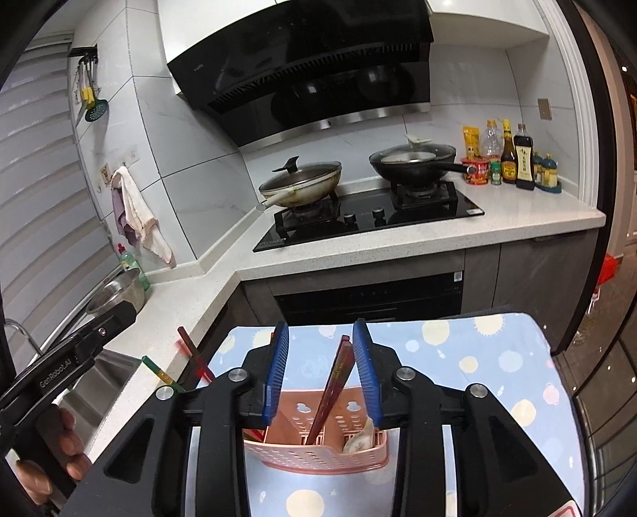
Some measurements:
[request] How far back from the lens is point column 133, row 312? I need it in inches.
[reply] 5.6 inches
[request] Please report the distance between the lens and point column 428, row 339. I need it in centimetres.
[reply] 39.5 centimetres
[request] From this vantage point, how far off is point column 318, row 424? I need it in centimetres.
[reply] 23.3 centimetres
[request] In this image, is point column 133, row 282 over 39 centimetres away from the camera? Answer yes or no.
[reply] Yes
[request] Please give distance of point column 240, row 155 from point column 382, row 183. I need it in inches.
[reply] 27.4 inches
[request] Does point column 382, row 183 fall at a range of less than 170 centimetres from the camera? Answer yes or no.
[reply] Yes
